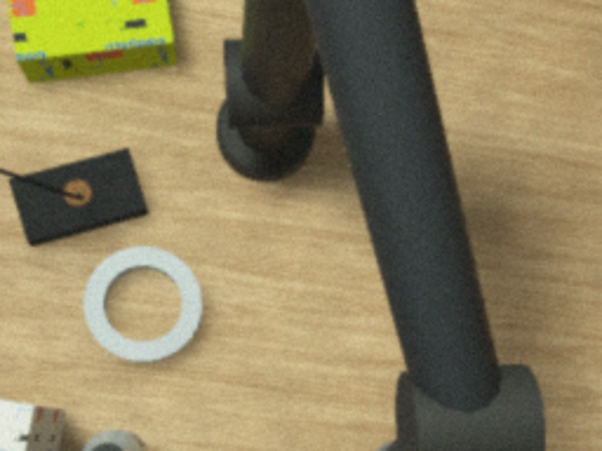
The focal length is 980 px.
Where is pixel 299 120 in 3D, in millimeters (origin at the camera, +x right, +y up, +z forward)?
(0, 90, 876)

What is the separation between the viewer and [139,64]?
103.0 cm

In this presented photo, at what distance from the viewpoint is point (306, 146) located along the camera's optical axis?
3.304ft

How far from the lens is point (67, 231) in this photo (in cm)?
98.0

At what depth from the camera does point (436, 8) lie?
1.09m

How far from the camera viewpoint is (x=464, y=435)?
0.59 metres

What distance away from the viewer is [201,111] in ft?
3.42

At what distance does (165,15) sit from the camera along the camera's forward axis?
0.99 m

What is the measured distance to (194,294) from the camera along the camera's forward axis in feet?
3.21
